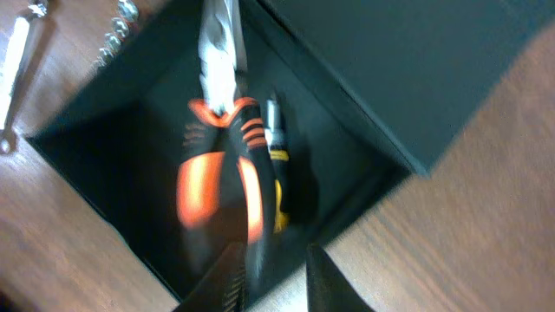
Query: what's the side-to-side gap from the fingers to the chrome wrench
No need to be exact.
Result: left: 254 mm
Query: Which way, up or down in the wrist camera picture, should the jaws move so they point straight at the chrome wrench?
Result: up
Query: How deep is the chrome wrench relative to the fingertips, in the gripper's pointing direction? No need to be exact.
Result: ~216 mm
